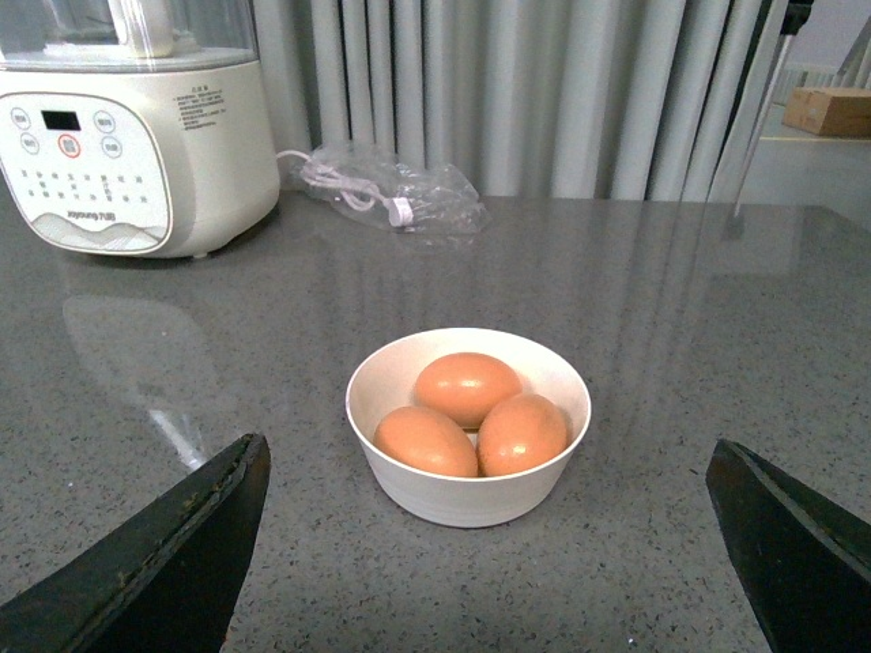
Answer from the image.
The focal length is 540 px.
closest to end effector among the white kitchen machine at pixel (138,150) and the egg at pixel (524,431): the egg
